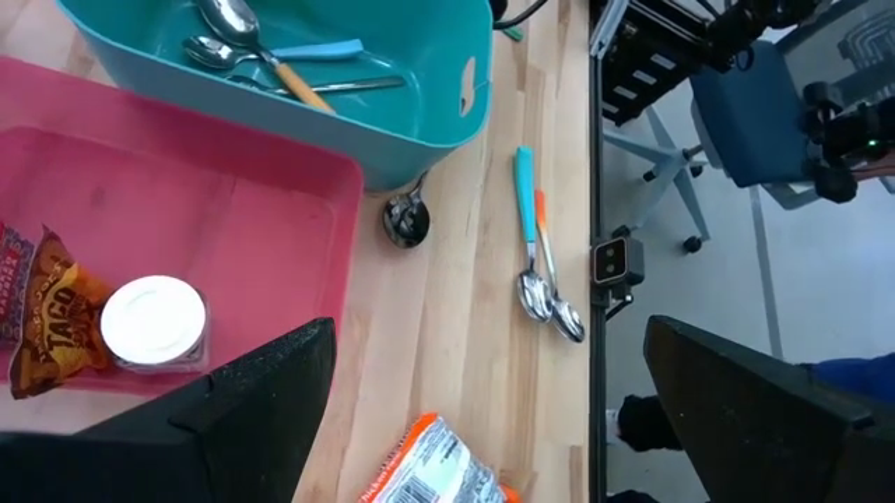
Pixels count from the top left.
Q: As a diptych made by cutting this image in two, which panel shows the white-lidded jar, left or right?
A: left
Q: If you kept only the pixel columns with index below width / 2, would the white-lidded jar still be visible?
A: yes
Q: If someone wants to set a spoon beside the taco packet at (34, 315) on the same side as the gripper, which side, left or right, in the camera's view should they use?
A: right
